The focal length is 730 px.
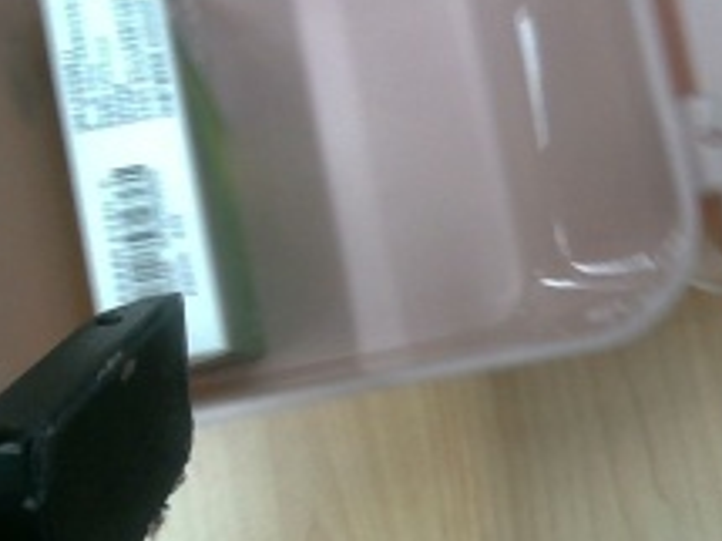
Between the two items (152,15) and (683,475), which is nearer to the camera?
(152,15)

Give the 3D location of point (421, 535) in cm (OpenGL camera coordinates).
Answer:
(2.2, -9.8, -26.4)

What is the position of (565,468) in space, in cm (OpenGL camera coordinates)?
(7.7, -7.4, -26.7)

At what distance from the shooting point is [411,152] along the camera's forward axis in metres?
0.279

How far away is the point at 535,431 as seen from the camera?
26.8cm

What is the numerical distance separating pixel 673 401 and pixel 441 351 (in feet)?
0.301

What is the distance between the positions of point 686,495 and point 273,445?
15.6cm

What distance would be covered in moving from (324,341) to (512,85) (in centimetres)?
12.1

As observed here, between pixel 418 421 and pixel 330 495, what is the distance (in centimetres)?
4.2

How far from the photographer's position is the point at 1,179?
0.181m

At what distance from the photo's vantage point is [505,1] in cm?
28.4

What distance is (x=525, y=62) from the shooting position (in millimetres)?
281

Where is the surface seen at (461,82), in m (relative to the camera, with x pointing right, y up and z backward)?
(0.039, 0.072, -0.282)

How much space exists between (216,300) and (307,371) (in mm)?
93

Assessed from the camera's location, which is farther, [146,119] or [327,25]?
[327,25]

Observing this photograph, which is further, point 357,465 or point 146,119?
point 357,465

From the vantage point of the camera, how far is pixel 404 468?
10.50 inches

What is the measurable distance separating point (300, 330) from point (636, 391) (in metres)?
0.129

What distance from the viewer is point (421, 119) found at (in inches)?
11.05

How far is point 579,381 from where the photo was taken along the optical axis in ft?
0.886

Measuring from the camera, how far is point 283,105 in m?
0.282
